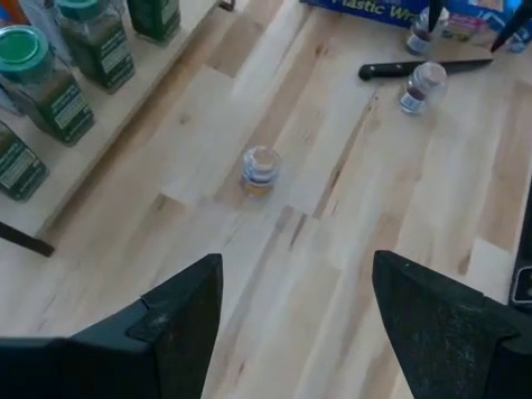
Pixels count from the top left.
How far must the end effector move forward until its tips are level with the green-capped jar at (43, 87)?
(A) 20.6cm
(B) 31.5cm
A

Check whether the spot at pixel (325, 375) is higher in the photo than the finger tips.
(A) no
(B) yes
A

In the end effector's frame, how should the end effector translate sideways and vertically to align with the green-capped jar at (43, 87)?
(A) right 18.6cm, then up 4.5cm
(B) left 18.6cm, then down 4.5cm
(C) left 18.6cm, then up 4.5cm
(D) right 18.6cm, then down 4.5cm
C

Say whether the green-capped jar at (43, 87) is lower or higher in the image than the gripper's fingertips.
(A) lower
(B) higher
B

